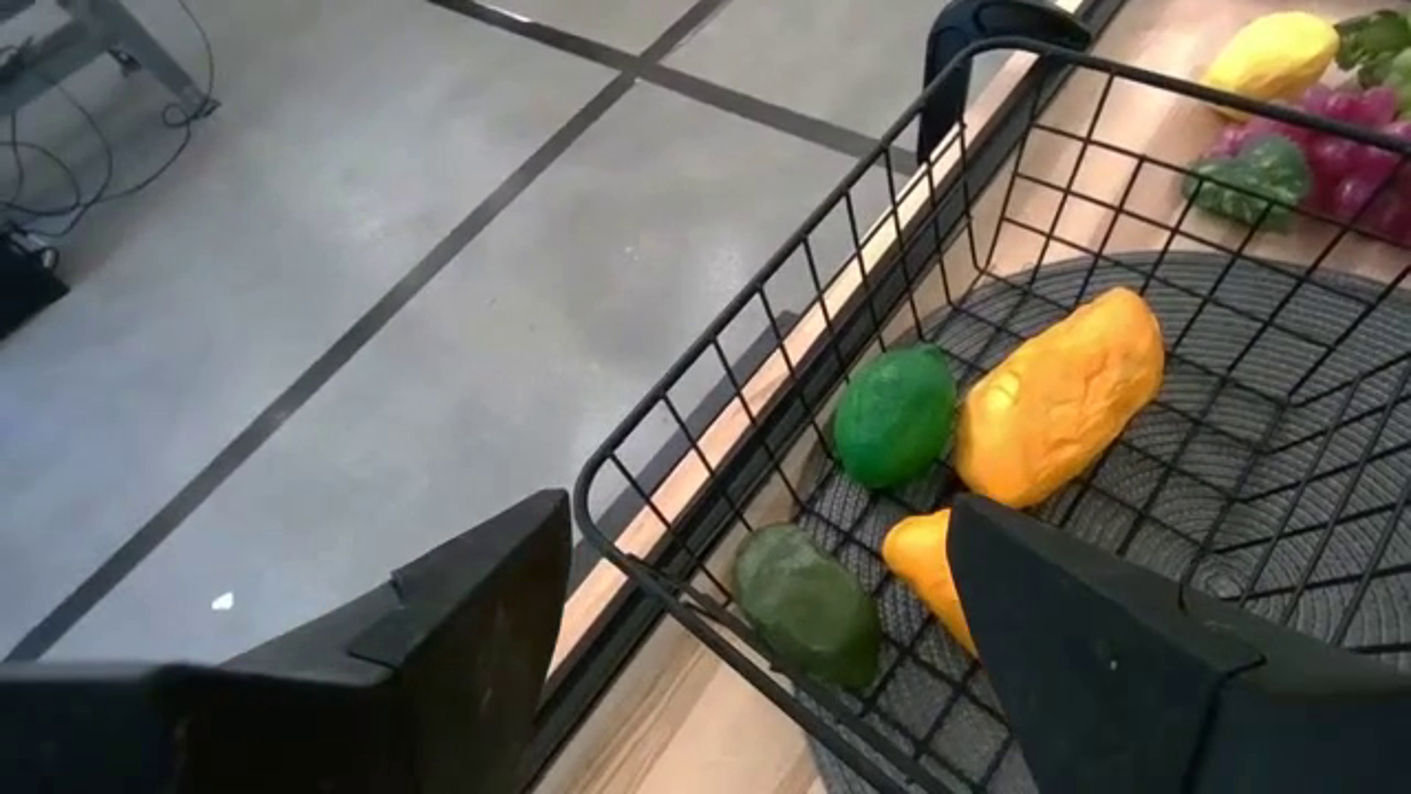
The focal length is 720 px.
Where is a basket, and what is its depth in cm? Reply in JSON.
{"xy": [1246, 488], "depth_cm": 31.6}
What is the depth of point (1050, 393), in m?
0.293
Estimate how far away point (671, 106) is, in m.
1.895
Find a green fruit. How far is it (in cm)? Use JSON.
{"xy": [894, 417], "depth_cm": 31.6}
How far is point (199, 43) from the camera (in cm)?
259.1
